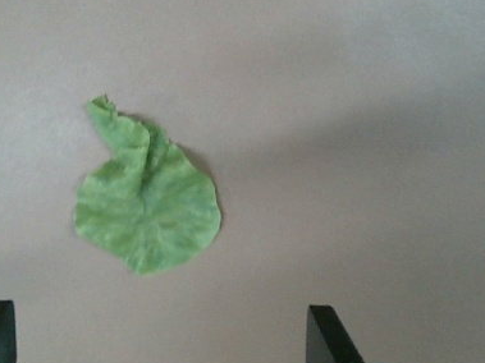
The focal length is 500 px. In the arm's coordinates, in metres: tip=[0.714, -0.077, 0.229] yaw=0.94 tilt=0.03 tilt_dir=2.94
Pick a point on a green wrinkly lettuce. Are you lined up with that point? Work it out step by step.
Green wrinkly lettuce: at (147, 207)
Where the gripper would land: (184, 202)
Offset right in the image ≈ -0.030 m
Offset up in the image ≈ -0.003 m
Image right, in the arm's axes = (cos(yaw), sin(yaw)) = (cos(0.94), sin(0.94)) = (0.590, 0.808)
Image up, in the arm's axes = (-sin(yaw), cos(yaw)) = (-0.808, 0.590)
Move = offset right * image right + offset up * image up = -0.030 * (0.590, 0.808) + (-0.003) * (-0.808, 0.590) = (-0.015, -0.026) m
Target = tip + move = (0.714, -0.077) + (-0.015, -0.026) = (0.699, -0.103) m
Distance to move = sqrt((-0.015)^2 + (-0.026)^2) = 0.030 m
Lined up (within 0.02 m)? 0.030 >= 0.02, so no
